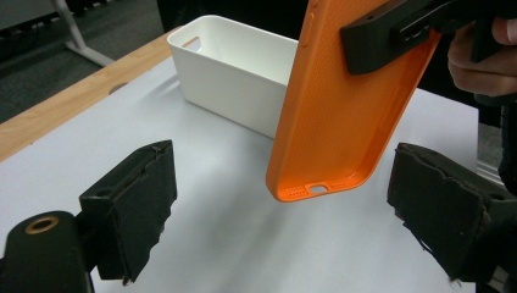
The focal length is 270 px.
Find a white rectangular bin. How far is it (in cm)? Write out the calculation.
Location: (235, 47)
Opposite edges: (213, 110), (240, 23)
Apparent size = sqrt((240 - 213)^2 + (110 - 23)^2) = 91 px
Physical size ≈ 12.6 cm
Distance from the camera = focal length * physical size / apparent size = 270 * 12.6 / 91 = 37.4 cm
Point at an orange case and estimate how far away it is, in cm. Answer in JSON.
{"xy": [343, 108], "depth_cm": 13.6}
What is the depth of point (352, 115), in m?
0.14
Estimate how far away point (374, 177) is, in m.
0.32
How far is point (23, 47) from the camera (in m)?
1.61
